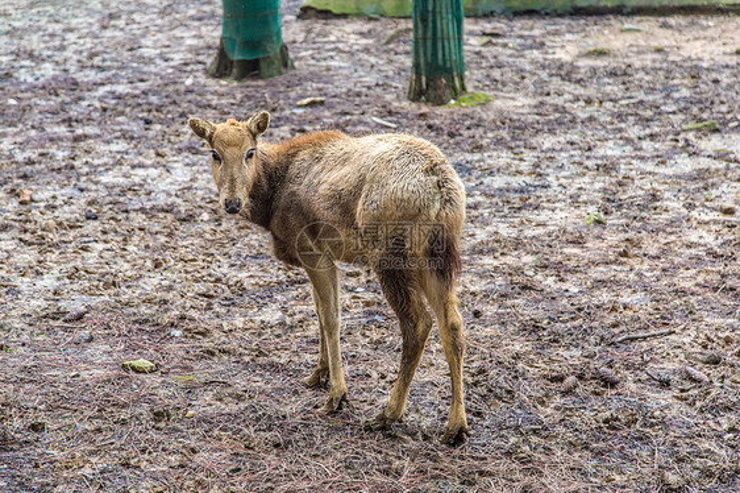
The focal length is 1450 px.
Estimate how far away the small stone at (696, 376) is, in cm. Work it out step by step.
Edges: (684, 370), (708, 382)
Physical size ≈ 21.0 cm
Size in the image = √((708 - 684)² + (382 - 370)²) = 27 px
Depth = focal length · physical size / size in the image = 1450 · 21.0 / 27 = 1127.8 cm
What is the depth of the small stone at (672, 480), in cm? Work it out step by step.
Edges: (661, 482), (685, 482)
Physical size ≈ 14.8 cm
Size in the image = 685 - 661 = 24 px
Depth = focal length · physical size / size in the image = 1450 · 14.8 / 24 = 894.2 cm
